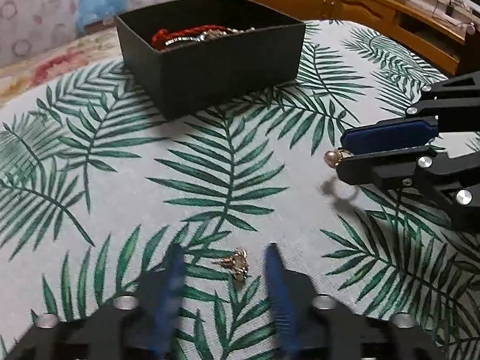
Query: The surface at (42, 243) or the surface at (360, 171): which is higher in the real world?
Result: the surface at (360, 171)
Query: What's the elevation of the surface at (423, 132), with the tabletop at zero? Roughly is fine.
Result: ~5 centimeters
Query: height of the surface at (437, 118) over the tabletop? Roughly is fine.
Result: ~5 centimeters
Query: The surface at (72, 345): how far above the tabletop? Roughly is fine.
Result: ~5 centimeters
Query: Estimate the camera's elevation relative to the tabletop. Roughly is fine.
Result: ~13 centimeters
